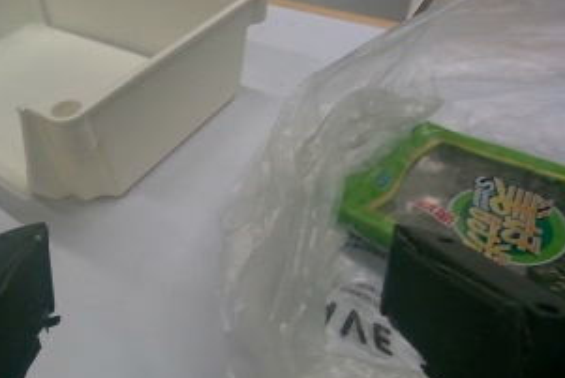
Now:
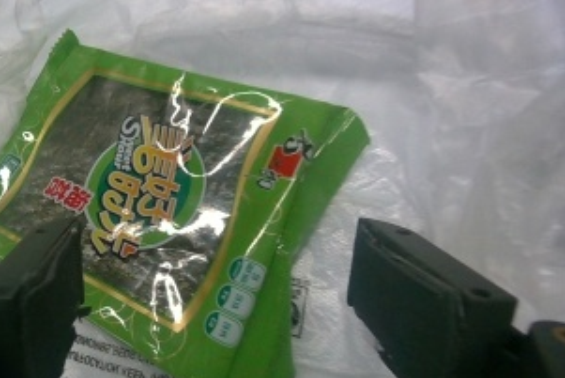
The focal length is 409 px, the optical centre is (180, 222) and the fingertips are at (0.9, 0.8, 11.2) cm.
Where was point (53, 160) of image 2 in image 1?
[417, 187]
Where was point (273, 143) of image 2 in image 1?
out of view
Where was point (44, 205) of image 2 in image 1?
[417, 212]
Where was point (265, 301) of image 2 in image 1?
out of view
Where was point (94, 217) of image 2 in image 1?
[462, 232]
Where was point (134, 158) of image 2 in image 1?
[491, 203]
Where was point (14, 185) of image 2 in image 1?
[388, 192]
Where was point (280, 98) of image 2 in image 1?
out of view
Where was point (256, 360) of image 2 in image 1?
out of view
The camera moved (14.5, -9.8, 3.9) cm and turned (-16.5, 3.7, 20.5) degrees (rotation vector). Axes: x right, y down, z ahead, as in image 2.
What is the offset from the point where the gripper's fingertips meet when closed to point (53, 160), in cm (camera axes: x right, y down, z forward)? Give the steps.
Same point in image 1: (417, 187)
Lens distortion: small
Corrected for the turn = (417, 187) rotated by (16.5, -3.7, -20.5) degrees = (354, -17)
Disparity in x = 354 − 53 = 301 px
Pixels from centre = 354 − 180 = 174 px
Depth = (focal length × move right − pixels from centre × move ahead) ÷ disparity = (409 × 14.5 − 174 × 3.9) ÷ 301 = (5930.5 − 678.6) ÷ 301 = 5251.9 ÷ 301 = 17.4 cm
Right of the camera = (x − centre x) × depth ÷ focal length = (53 − 180) × 17.4 ÷ 409 = -5.4 cm
Down from the camera = (y − centre y) × depth ÷ focal length = (160 − 222) × 17.4 ÷ 409 = -2.6 cm
Offset = (right, down, depth) − fingertips = (-5.4, -2.6, 17.4) − (0.9, 0.8, 11.2) = (-6.3, -3.4, 6.2) cm
Between the fingers? no
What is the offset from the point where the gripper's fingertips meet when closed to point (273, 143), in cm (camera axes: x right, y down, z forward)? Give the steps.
Same point in image 1: out of view, so can't triangulate
Depth ≈ 14.8 cm
Right of the camera = (x − centre x) × depth ÷ focal length = (273 − 180) × 14.8 ÷ 409 = 3.4 cm
Down from the camera = (y − centre y) × depth ÷ focal length = (143 − 222) × 14.8 ÷ 409 = -2.9 cm
Offset = (right, down, depth) − fingertips = (3.4, -2.9, 14.8) − (0.9, 0.8, 11.2) = (2.5, -3.7, 3.6) cm
Between the fingers? no
